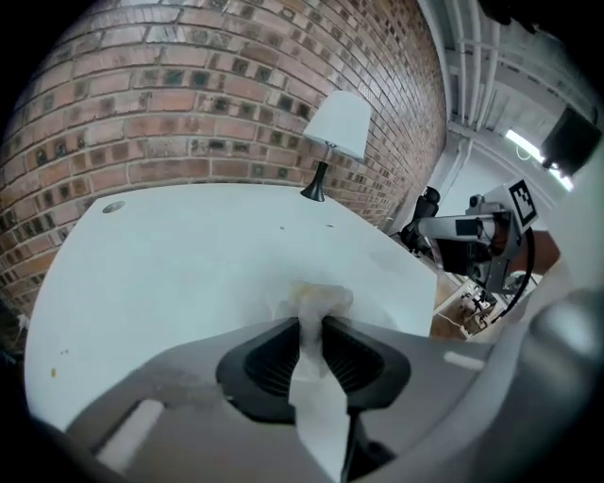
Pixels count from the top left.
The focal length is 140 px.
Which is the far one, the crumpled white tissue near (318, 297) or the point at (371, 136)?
point at (371, 136)
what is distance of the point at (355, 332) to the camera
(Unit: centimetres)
8.0
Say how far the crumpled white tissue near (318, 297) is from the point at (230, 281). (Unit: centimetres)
11.1
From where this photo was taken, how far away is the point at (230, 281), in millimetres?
158
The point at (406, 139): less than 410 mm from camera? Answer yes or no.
no
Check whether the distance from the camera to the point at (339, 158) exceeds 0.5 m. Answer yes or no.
yes
